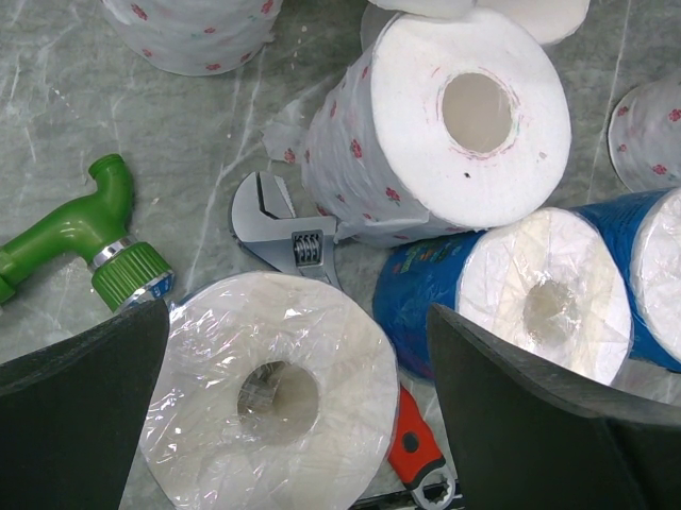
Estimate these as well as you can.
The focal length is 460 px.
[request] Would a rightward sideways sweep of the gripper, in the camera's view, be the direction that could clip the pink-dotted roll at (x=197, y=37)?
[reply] No
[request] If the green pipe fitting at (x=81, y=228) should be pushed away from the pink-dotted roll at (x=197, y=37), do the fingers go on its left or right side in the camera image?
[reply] Right
